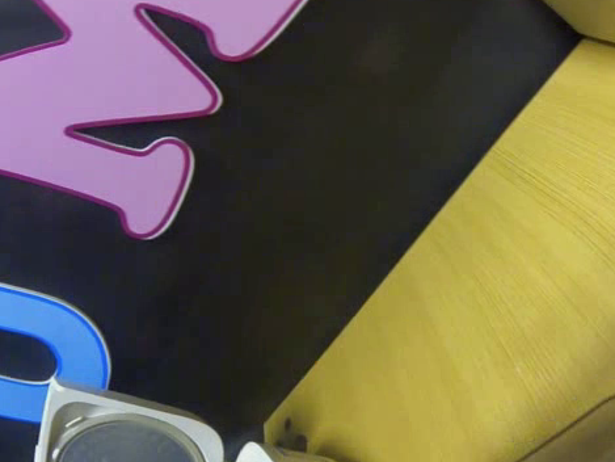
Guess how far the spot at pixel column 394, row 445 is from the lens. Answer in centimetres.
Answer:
approximately 44.1 centimetres
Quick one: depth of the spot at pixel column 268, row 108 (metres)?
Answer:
approximately 0.393 metres
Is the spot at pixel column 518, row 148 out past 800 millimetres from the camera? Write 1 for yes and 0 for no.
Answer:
0
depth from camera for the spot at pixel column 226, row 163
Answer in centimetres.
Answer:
approximately 40.8 centimetres
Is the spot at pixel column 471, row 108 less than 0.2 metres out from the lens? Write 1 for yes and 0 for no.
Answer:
0
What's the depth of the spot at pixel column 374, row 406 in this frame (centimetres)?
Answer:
approximately 51.3 centimetres
